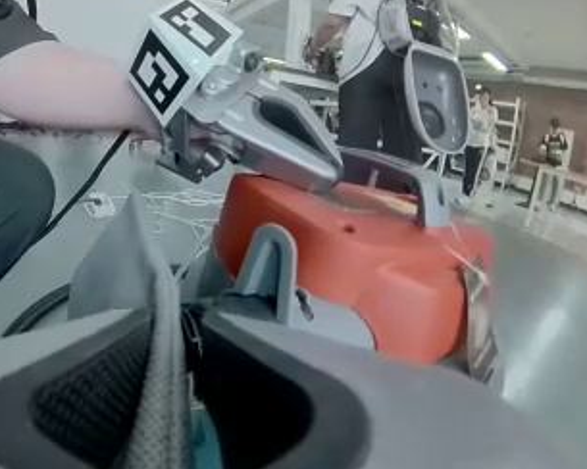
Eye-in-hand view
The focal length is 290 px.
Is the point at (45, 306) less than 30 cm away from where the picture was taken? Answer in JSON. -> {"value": false}
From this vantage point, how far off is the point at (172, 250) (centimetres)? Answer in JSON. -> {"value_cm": 94}
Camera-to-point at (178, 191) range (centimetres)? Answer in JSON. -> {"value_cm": 157}
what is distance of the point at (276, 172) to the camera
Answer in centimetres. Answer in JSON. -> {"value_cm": 24}
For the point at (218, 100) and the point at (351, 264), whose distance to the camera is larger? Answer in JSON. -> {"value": "point at (218, 100)"}
